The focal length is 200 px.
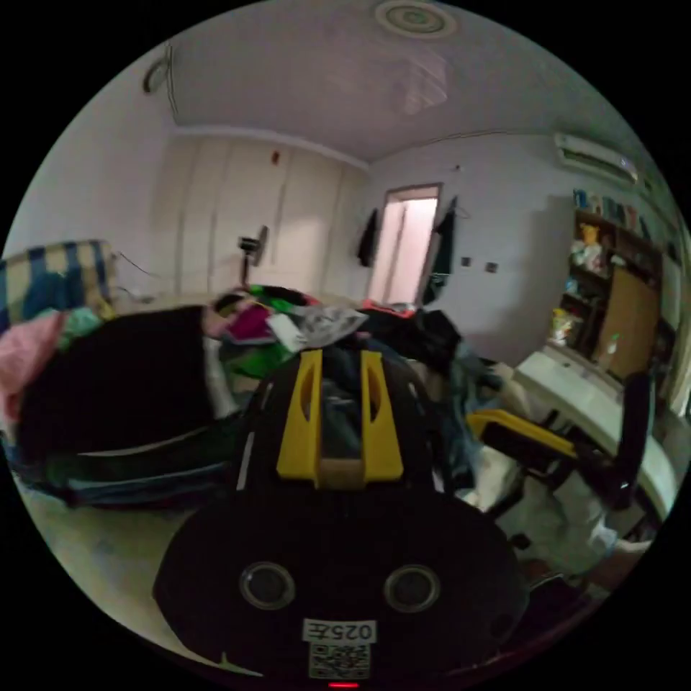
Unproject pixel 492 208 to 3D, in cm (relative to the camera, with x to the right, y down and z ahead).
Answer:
(183.6, -186.1, 179.8)

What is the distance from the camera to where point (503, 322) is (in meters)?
2.02

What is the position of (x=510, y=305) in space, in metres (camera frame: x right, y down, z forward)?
(1.904, -0.562, 1.906)

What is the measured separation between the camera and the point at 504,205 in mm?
1637

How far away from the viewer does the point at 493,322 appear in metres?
2.14

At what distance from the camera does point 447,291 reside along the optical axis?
2.73 metres

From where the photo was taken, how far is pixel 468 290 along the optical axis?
2.41 meters

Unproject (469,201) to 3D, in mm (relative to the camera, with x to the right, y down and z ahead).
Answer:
(1670, -2121, 2041)

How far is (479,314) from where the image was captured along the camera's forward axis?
2307 mm

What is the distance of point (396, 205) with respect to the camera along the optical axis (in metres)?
3.36

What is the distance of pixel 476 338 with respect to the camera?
2381 millimetres

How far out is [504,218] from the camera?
67.30 inches
